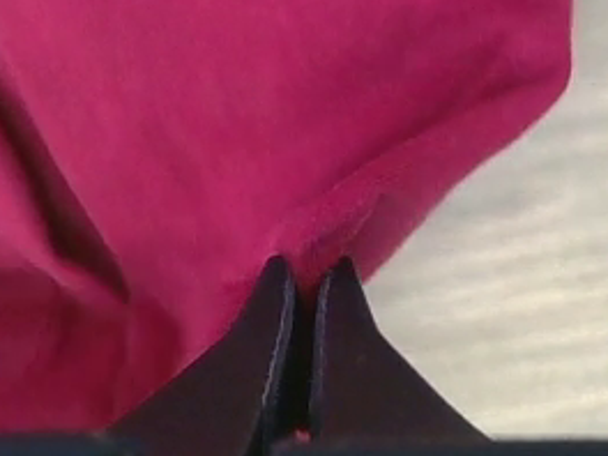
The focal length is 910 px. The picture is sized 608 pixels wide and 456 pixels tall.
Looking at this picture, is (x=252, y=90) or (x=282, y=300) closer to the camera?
(x=282, y=300)

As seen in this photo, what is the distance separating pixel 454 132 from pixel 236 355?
0.087 metres

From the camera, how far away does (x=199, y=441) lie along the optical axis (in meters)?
0.080

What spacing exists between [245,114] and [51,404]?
0.285ft

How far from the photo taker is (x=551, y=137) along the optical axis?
18.3 centimetres

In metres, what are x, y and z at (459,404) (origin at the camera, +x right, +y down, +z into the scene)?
(0.041, 0.045, 0.237)

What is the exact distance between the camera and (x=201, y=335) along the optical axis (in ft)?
0.747

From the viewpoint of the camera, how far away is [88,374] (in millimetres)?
228

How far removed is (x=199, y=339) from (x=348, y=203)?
6.9cm

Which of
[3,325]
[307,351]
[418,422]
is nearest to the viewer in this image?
[418,422]

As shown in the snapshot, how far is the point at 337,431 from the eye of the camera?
0.082 meters

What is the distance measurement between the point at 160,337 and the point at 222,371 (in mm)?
134

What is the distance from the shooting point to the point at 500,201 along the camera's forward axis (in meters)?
0.196

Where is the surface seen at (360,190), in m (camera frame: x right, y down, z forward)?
(0.011, -0.008, 0.180)

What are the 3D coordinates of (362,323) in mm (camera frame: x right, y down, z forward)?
(8, 12, 115)

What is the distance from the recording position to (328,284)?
0.438 ft

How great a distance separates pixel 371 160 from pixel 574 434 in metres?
0.100

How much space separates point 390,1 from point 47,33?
71 millimetres

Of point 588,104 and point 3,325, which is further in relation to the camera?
point 3,325

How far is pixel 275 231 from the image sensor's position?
8.02 inches

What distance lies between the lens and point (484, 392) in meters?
0.232

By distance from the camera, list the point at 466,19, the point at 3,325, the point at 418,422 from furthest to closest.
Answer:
the point at 3,325, the point at 466,19, the point at 418,422

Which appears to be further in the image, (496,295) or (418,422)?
(496,295)
